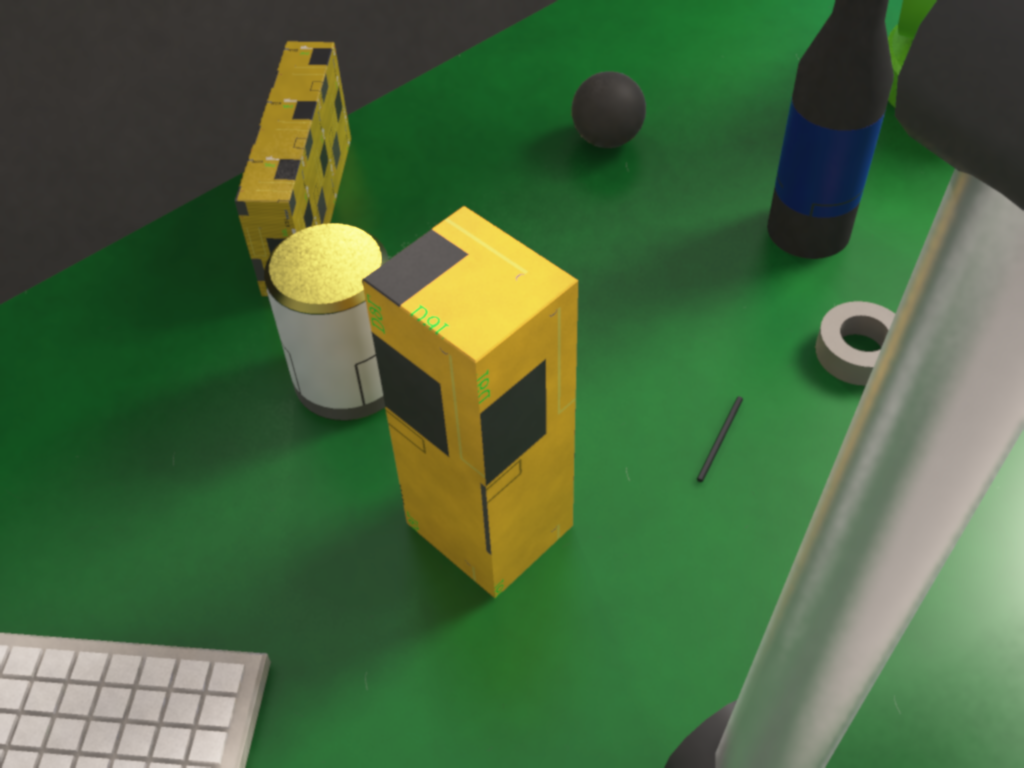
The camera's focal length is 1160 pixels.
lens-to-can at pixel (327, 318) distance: 670 mm.
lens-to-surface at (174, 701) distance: 616 mm.
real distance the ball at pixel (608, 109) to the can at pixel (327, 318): 315 mm.
